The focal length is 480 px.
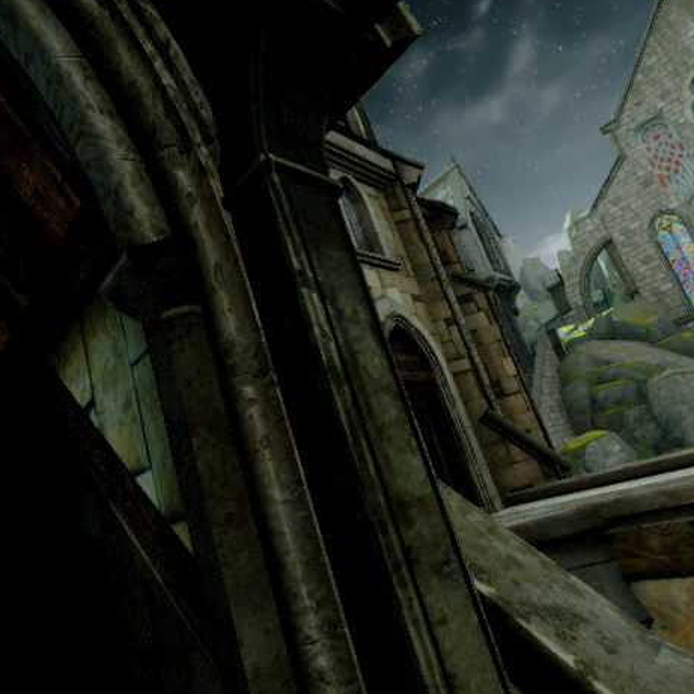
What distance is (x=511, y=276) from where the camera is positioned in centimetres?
3525

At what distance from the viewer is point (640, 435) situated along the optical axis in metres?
21.1

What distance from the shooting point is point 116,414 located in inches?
77.3

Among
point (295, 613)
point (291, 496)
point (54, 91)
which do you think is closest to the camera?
point (295, 613)

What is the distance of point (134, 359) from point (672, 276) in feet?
128

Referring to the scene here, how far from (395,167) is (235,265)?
11.0 metres

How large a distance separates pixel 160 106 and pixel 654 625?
6.07 metres

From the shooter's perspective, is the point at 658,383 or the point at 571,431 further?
the point at 571,431

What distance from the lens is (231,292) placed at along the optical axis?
4.35 feet

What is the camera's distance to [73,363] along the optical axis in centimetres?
230

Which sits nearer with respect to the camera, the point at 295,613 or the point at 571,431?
the point at 295,613

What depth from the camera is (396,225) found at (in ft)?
36.6

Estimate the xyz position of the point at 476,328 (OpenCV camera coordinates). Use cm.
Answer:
(316, -40, 1249)

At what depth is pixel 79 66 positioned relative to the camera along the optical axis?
1435 millimetres

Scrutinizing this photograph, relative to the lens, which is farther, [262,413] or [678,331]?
[678,331]

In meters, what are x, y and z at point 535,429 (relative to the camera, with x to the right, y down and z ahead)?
(4.37, 1.99, 11.72)

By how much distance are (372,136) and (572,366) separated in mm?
21237

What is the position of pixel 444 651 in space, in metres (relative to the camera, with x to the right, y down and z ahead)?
(0.21, 0.64, 0.99)

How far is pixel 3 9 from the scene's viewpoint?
4.54 feet

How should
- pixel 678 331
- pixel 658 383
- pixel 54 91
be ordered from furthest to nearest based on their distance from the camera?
pixel 678 331 > pixel 658 383 > pixel 54 91

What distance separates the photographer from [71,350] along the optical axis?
2312 millimetres

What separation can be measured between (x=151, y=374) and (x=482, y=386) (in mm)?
8909

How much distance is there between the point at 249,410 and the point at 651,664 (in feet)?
5.14
